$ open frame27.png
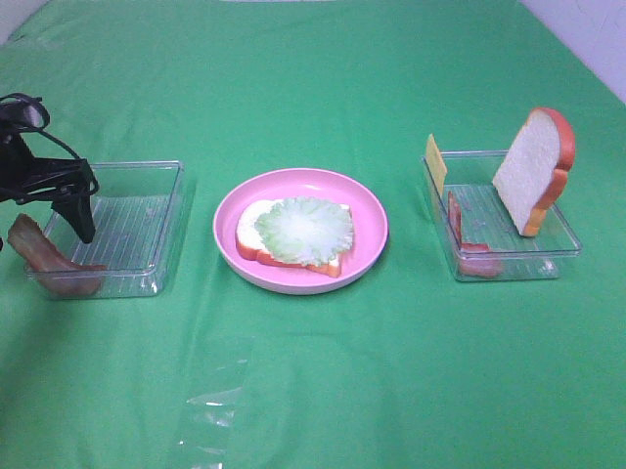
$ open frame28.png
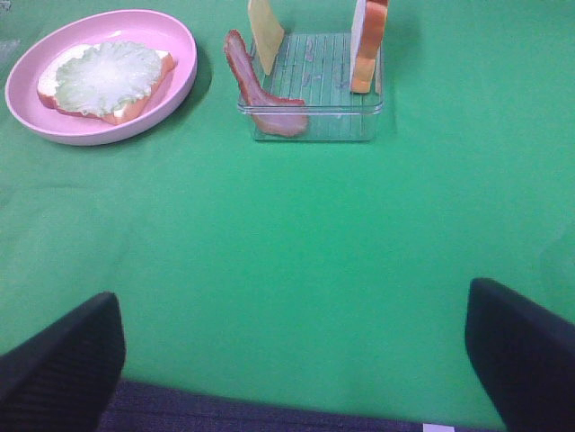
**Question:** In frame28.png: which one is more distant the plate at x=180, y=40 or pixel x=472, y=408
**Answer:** The plate at x=180, y=40, I'd say.

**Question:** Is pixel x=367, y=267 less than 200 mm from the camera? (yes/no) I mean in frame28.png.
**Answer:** no

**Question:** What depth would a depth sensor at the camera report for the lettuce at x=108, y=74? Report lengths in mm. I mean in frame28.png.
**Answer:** Somewhere near 484 mm.

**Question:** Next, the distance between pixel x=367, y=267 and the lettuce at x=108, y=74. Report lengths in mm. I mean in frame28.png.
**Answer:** Roughly 342 mm.

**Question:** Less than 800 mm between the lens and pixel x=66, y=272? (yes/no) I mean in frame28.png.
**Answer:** yes

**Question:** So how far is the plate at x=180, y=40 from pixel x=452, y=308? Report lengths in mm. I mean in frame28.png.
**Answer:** About 406 mm.

